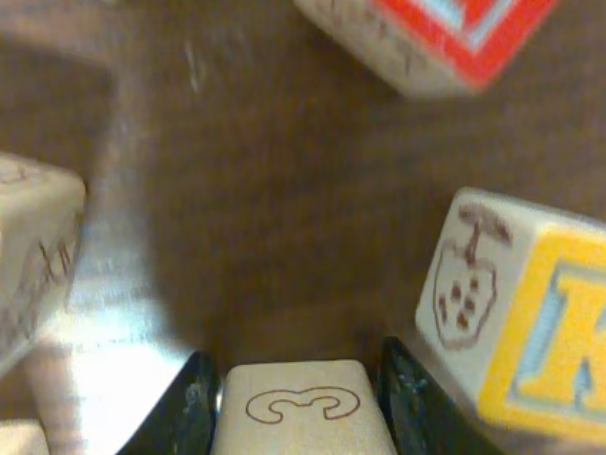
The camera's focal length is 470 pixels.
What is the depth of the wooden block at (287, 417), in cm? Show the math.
Real size ≈ 2.7 cm
Opposite edges: (220, 417), (382, 417)
Size in the image = 382 - 220 = 162 px
Depth = focal length · real size / size in the image = 470 · 2.7 / 162 = 7.8 cm
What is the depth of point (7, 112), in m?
0.09
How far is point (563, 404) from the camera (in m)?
0.07
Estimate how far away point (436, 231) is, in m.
0.09
